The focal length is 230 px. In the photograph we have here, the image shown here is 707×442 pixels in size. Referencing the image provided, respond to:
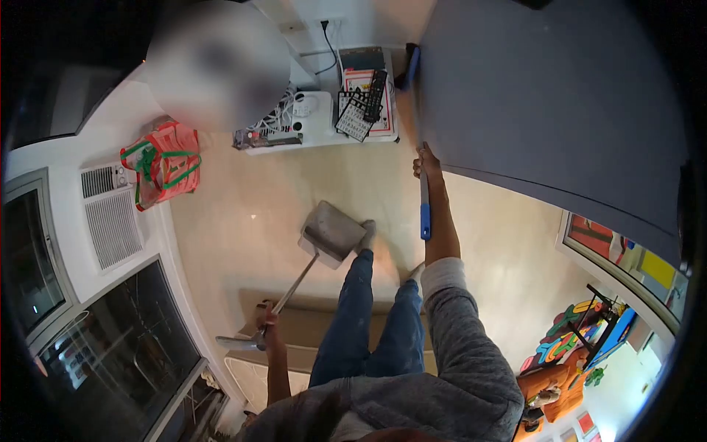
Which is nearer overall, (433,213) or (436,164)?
(433,213)

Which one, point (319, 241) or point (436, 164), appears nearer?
point (436, 164)

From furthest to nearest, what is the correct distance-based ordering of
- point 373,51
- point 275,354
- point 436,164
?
point 373,51
point 436,164
point 275,354

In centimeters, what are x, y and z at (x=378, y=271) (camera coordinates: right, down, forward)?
(14.5, 26.4, 108.1)

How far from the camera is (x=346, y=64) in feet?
2.35

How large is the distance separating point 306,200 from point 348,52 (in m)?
0.69

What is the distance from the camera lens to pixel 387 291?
1081mm

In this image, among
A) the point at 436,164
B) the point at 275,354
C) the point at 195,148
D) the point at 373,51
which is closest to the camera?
the point at 275,354

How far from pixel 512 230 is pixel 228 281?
5.424 feet

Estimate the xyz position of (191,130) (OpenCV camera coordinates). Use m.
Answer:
(-0.826, -0.453, 0.909)

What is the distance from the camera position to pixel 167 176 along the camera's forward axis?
0.70 meters

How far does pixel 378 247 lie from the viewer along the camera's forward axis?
1.07 metres

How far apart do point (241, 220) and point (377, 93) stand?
0.90 m

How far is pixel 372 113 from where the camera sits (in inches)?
29.00

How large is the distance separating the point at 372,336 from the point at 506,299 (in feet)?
2.98

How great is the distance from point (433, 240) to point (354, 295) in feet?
1.12

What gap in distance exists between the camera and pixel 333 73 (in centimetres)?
76.6

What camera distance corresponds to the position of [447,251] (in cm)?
39.1

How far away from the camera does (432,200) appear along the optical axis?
1.534ft

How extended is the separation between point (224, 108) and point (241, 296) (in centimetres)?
109.6

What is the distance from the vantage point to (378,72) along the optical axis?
68.1 centimetres

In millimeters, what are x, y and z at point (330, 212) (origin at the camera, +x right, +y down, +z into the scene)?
(-86, -22, 1026)

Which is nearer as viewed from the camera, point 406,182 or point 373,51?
point 373,51
